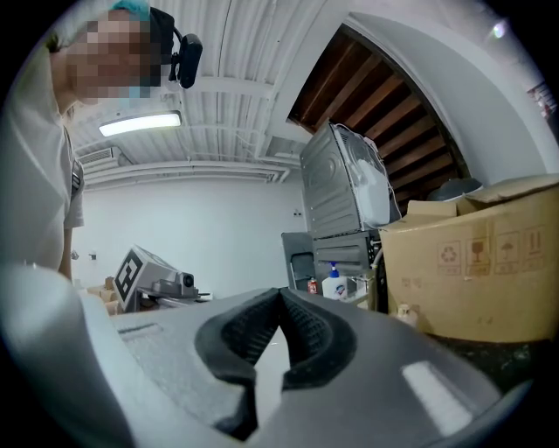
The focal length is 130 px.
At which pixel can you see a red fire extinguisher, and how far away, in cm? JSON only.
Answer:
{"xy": [312, 285], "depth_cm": 132.8}

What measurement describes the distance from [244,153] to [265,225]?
1.423m

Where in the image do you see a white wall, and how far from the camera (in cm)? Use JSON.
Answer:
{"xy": [210, 227], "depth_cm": 210.7}

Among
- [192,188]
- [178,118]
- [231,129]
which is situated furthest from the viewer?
[192,188]

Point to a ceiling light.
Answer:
(140, 124)

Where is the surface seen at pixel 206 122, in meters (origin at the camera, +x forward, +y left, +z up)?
(1.478, 1.073, 1.444)

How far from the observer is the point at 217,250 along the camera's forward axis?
2.047 metres

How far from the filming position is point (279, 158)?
2.156 meters

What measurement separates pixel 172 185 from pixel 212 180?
79.0cm

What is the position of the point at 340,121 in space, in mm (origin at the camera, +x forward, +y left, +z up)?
(1330, -739, 1279)

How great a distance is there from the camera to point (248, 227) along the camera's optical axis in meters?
2.337

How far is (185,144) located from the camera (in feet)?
5.675

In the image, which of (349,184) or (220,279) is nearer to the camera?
(349,184)

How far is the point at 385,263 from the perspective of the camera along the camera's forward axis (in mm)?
301

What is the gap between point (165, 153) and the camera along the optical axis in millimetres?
1755

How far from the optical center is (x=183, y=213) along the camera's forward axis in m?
2.010

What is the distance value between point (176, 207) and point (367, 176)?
8.903ft

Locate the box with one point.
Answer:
(472, 262)

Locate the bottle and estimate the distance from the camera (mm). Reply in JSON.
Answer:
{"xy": [332, 285], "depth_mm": 389}

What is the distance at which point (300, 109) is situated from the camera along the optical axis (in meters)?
1.442

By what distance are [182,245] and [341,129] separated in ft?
8.447

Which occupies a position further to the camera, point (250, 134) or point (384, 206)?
point (250, 134)
